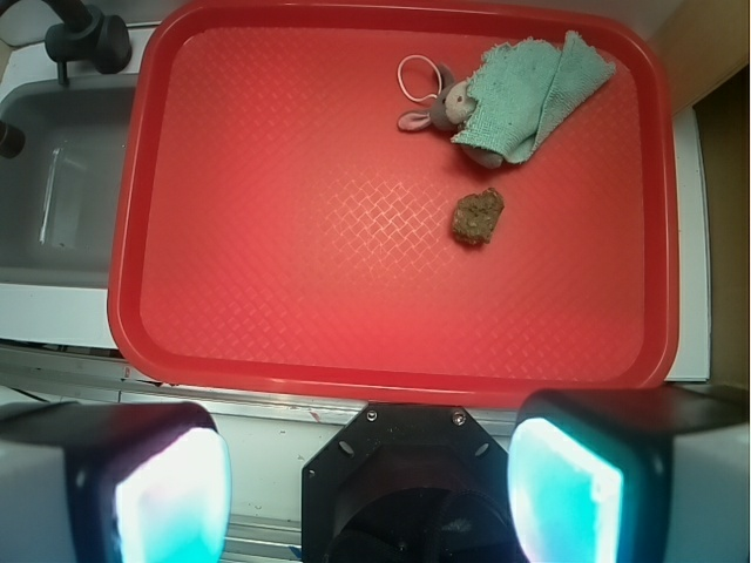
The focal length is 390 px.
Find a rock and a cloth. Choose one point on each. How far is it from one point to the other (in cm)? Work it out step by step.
Rock: pixel (478, 217), depth ≈ 26.3 cm
Cloth: pixel (528, 94), depth ≈ 26.0 cm
Offset across the image ≈ 9.4 cm
Depth offset = 26.3 - 26.0 = 0.3 cm
Straight-line distance = sqrt(offset across the image^2 + depth offset^2) = sqrt(9.4^2 + 0.3^2) = 9.4 cm
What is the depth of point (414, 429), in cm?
25.9
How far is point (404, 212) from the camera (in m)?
0.28
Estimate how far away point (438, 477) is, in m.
0.20
